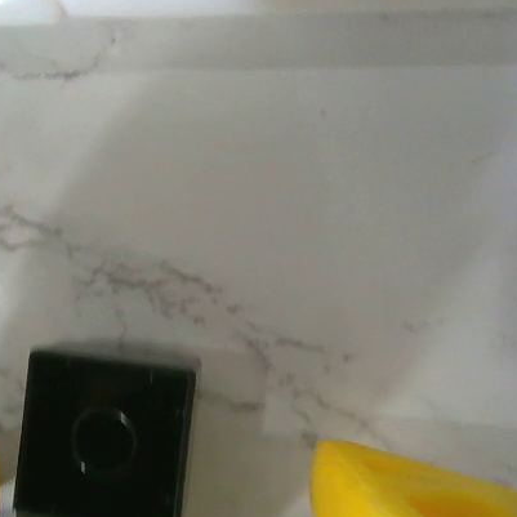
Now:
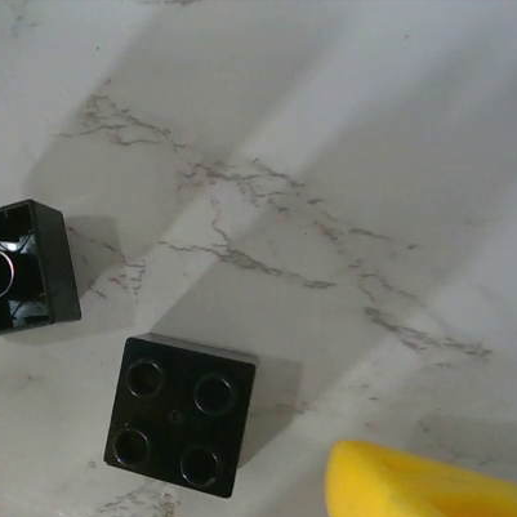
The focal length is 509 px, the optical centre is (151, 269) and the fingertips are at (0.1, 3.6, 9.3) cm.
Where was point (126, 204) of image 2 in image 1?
[18, 320]
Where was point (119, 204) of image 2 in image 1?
[8, 321]
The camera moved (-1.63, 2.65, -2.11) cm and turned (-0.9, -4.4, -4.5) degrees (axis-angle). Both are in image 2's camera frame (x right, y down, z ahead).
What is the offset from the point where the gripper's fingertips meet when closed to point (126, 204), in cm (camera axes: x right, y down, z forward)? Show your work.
Same point in image 1: (18, 320)
Lens distortion: small
Without the rotation = (18, 320) rotated by (0.9, 4.4, 4.5) degrees = (56, 302)
Disparity in y = 302 − 204 = 98 px
Pixels from centre = 302 − 269 = 33 px
Depth = (focal length × move down − pixels from centre × move ahead) ÷ disparity = (509 × 2.65 − 33 × (-2.11)) ÷ 98 = (1348.85 − (-69.63)) ÷ 98 = 1418.48 ÷ 98 = 14.5 cm
Right of the camera = (x − centre x) × depth ÷ focal length = (126 − 151) × 14.5 ÷ 509 = -0.7 cm
Down from the camera = (y − centre y) × depth ÷ focal length = (204 − 269) × 14.5 ÷ 509 = -1.9 cm
From the fingertips = (right, down, depth) − fingertips = (-0.7, -1.9, 14.5) − (0.1, 3.6, 9.3) = (-0.8, -5.5, 5.2) cm
If I closed now, would that point be between the fingertips? no
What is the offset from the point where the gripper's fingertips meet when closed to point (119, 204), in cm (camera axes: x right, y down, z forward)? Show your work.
Same point in image 1: (8, 321)
Lens distortion: small
Without the rotation = (8, 321) rotated by (0.9, 4.4, 4.5) degrees = (46, 302)
Disparity in y = 302 − 204 = 98 px
Pixels from centre = 302 − 269 = 33 px
Depth = (focal length × move down − pixels from centre × move ahead) ÷ disparity = (509 × 2.65 − 33 × (-2.11)) ÷ 98 = (1348.85 − (-69.63)) ÷ 98 = 1418.48 ÷ 98 = 14.5 cm
Right of the camera = (x − centre x) × depth ÷ focal length = (119 − 151) × 14.5 ÷ 509 = -0.9 cm
Down from the camera = (y − centre y) × depth ÷ focal length = (204 − 269) × 14.5 ÷ 509 = -1.9 cm
From the fingertips = (right, down, depth) − fingertips = (-0.9, -1.9, 14.5) − (0.1, 3.6, 9.3) = (-1.0, -5.5, 5.2) cm
If I closed now, would that point be between the fingertips? no
